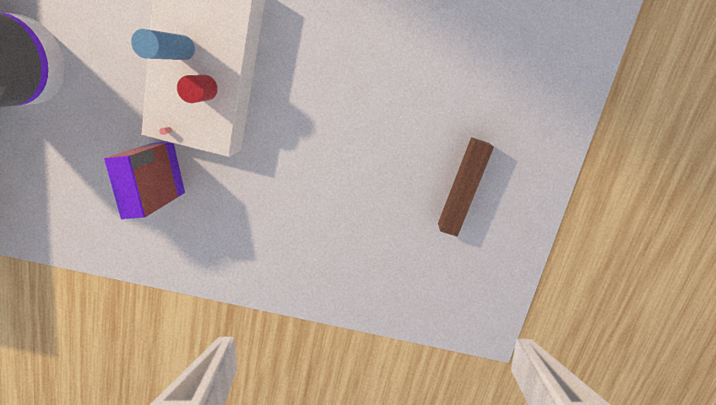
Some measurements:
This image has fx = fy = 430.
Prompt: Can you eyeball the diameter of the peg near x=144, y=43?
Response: 0.014 metres

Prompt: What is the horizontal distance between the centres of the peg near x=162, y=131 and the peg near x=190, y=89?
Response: 0.037 metres

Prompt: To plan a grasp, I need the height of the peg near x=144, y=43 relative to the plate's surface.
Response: 0.043 metres

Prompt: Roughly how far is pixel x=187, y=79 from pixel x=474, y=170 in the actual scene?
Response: 0.182 metres

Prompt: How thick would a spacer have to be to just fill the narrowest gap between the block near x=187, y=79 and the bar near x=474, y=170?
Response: 0.148 metres

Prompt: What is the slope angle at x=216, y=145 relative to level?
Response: 0 degrees

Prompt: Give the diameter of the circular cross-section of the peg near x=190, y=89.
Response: 0.016 metres

